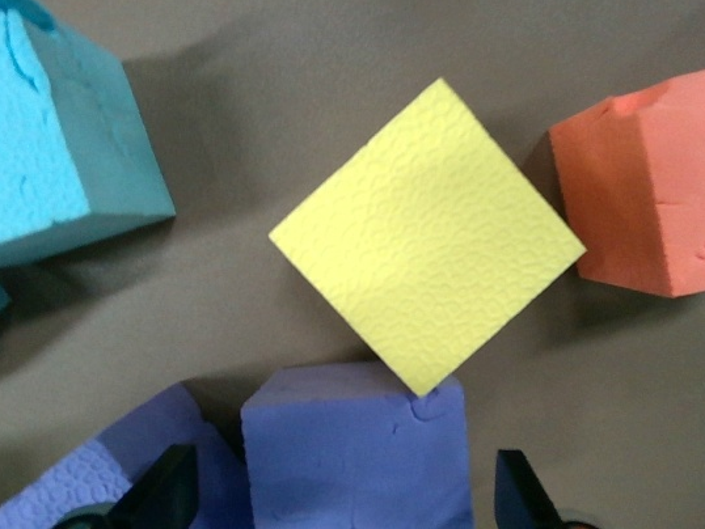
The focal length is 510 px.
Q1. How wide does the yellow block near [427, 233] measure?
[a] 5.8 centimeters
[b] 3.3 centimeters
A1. [a] 5.8 centimeters

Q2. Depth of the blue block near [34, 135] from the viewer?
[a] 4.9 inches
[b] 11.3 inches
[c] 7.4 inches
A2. [a] 4.9 inches

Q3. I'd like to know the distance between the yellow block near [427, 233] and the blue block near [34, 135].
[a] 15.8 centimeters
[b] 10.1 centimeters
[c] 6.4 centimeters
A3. [b] 10.1 centimeters

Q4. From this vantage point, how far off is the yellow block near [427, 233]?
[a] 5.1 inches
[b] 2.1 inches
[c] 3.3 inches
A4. [a] 5.1 inches

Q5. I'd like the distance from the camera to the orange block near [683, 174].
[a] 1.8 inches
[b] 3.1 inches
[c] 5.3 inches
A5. [c] 5.3 inches

